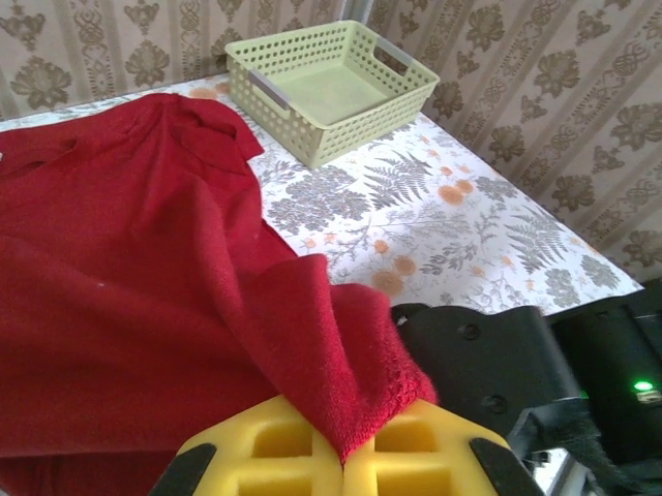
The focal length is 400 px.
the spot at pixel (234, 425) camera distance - 7 centimeters
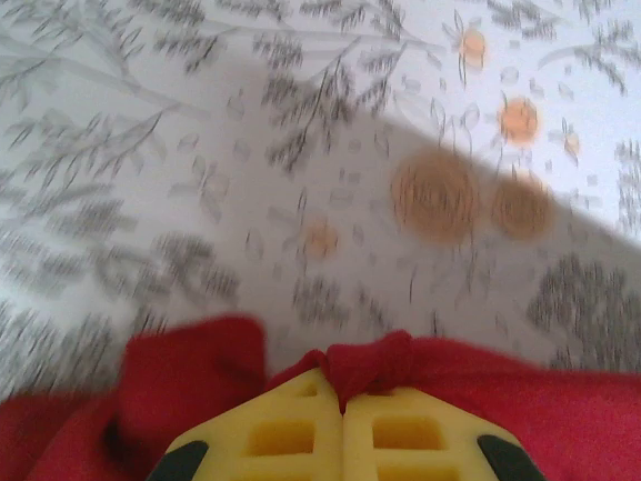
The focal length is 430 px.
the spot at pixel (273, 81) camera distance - 16 centimeters
